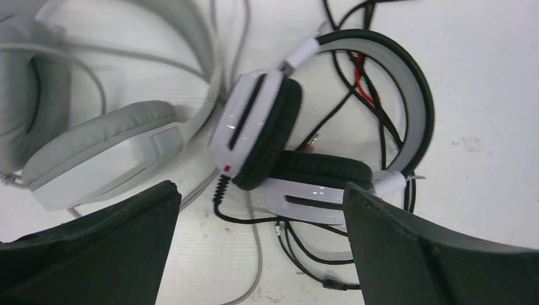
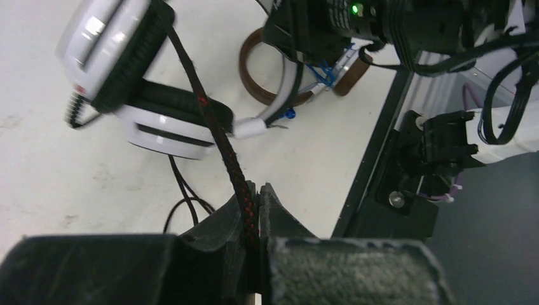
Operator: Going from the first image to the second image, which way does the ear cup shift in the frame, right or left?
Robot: left
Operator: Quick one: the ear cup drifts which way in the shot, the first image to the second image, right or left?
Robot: left
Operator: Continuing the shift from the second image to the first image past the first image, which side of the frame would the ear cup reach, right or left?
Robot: right
